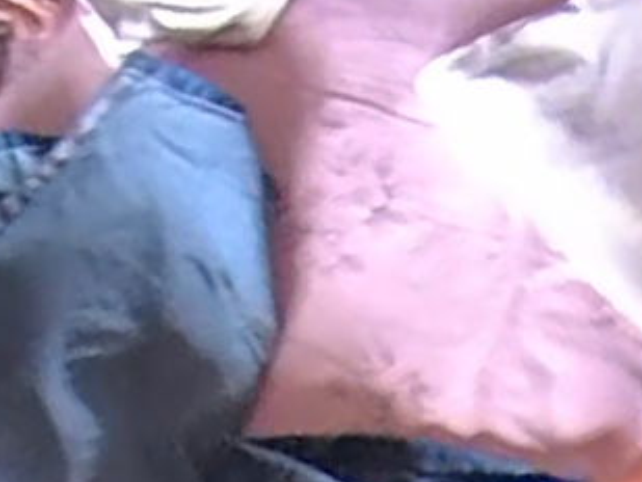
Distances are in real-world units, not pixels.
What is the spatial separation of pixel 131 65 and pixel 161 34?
0.050m

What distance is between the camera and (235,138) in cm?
77.9

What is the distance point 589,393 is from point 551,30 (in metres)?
0.257

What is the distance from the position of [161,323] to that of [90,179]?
104 millimetres

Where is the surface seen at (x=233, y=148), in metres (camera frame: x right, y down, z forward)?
(-0.054, -0.057, 0.772)

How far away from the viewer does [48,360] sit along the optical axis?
686 millimetres

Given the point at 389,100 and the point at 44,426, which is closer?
the point at 44,426

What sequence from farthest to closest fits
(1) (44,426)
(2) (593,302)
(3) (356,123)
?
(3) (356,123), (2) (593,302), (1) (44,426)

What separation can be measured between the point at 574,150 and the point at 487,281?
99 mm

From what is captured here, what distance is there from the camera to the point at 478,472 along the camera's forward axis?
670 mm

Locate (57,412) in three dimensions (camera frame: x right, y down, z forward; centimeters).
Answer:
(-13.7, 8.8, 65.8)

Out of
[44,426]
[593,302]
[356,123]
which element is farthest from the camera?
[356,123]

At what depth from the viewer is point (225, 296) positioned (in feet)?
2.446

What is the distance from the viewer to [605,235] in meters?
0.743

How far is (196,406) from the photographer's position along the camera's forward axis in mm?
688

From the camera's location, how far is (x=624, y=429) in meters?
0.689

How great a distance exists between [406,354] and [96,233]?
0.198m

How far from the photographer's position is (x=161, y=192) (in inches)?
29.64

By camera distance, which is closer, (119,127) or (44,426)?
(44,426)

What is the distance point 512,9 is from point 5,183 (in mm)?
399

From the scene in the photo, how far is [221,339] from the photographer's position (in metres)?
0.735

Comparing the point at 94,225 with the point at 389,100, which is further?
the point at 389,100

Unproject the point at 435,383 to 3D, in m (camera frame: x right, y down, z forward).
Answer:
(0.062, 0.077, 0.704)
